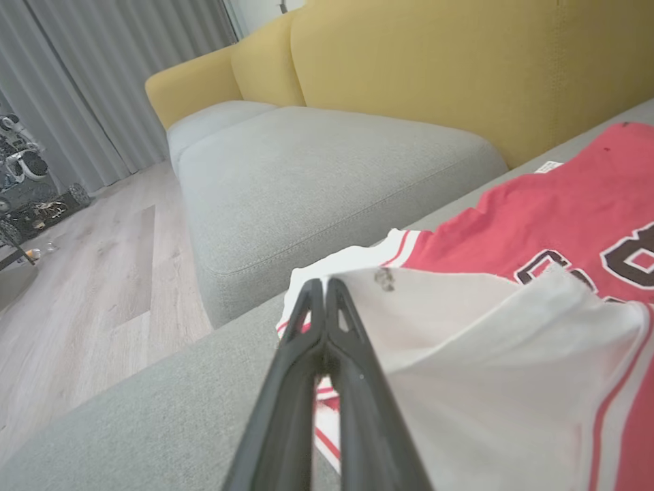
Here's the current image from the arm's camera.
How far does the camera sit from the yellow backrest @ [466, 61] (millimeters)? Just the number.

609

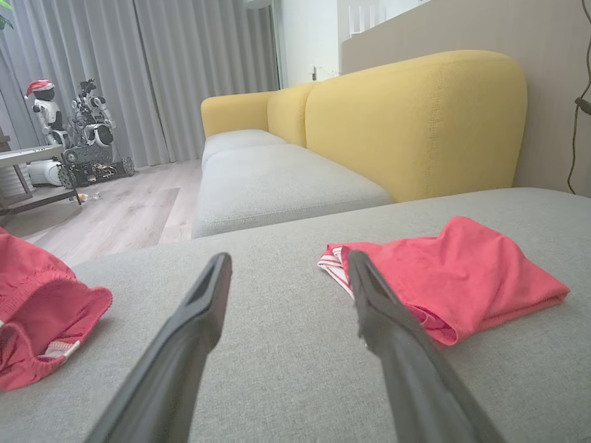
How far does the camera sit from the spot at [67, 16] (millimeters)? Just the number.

2961

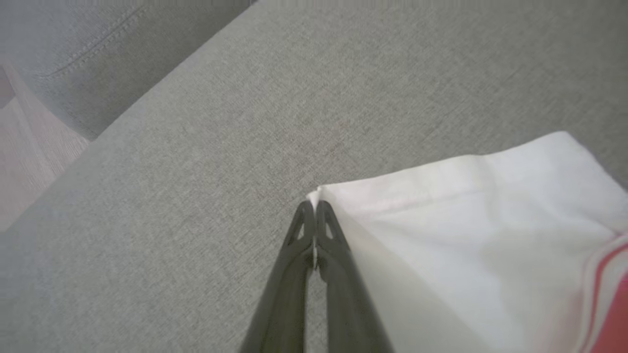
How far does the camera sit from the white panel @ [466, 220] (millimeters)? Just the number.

110

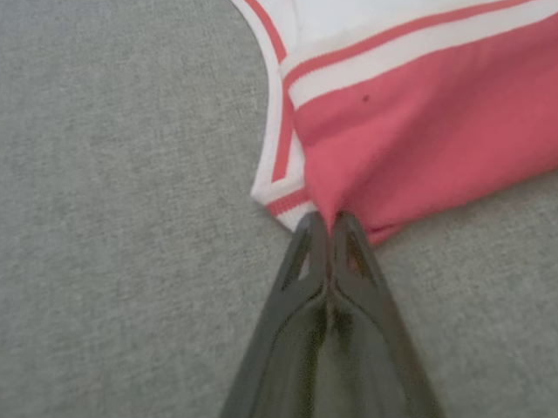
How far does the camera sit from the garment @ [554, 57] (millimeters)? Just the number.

118

